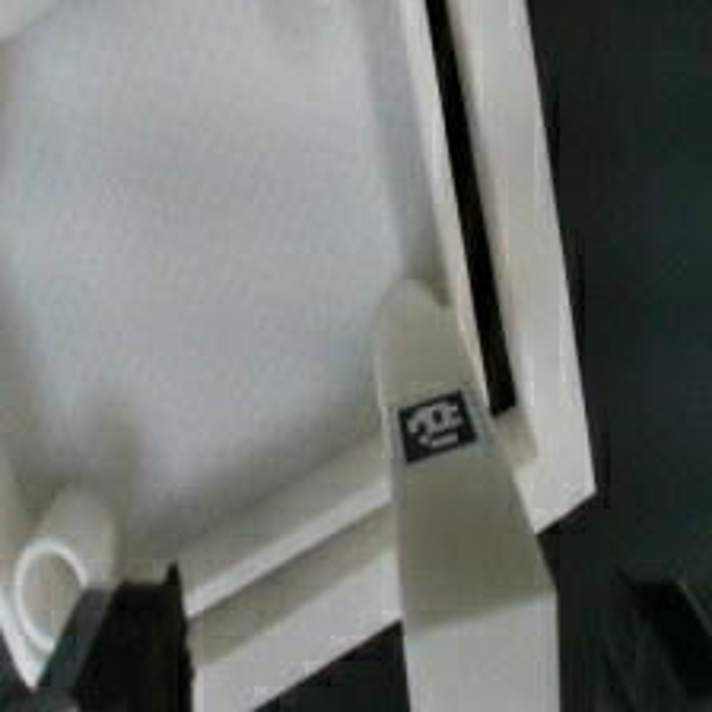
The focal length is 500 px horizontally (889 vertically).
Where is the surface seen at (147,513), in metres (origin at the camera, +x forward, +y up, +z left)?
(0.236, -0.043, 0.100)

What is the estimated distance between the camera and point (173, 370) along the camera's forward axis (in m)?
0.224

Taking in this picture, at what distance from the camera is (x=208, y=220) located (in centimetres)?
21.2

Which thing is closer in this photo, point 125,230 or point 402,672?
point 125,230

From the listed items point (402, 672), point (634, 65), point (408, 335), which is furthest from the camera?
point (402, 672)

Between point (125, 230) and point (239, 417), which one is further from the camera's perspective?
point (239, 417)

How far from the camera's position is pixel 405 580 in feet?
0.358

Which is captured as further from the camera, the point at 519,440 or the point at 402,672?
the point at 402,672

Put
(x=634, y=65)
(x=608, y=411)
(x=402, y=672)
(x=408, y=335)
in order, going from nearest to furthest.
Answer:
(x=408, y=335), (x=634, y=65), (x=608, y=411), (x=402, y=672)

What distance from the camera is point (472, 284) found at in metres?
0.220

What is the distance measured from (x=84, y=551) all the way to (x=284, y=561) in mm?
82

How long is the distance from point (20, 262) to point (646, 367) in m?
0.277

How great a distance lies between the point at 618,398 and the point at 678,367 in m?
0.029

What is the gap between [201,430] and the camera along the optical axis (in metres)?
0.231

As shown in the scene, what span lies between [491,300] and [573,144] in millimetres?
50

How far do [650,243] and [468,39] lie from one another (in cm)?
10.7

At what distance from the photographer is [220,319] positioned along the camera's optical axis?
22.1 centimetres

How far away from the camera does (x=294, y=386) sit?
0.229 metres

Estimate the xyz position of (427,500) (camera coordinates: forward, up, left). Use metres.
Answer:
(0.125, -0.021, -0.017)

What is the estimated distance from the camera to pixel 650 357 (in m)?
0.235

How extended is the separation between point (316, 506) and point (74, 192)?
0.125 metres

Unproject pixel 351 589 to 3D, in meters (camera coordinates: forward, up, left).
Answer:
(0.216, -0.058, 0.004)

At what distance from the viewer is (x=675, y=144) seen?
21.6 cm
